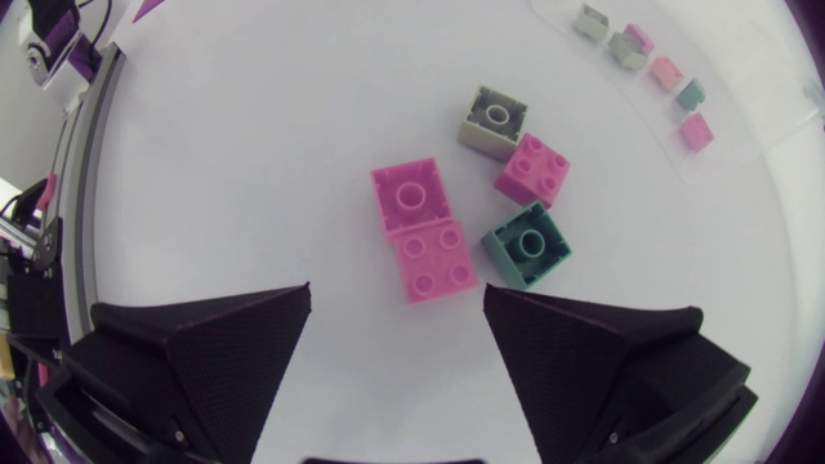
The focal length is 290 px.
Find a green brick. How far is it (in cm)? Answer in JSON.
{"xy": [525, 245], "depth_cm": 13.5}
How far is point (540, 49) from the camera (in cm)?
19.6
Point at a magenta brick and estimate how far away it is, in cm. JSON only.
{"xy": [414, 208], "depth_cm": 12.9}
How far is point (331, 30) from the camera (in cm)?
20.0
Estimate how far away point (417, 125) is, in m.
0.169
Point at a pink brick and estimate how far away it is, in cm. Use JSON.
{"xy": [531, 178], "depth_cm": 13.9}
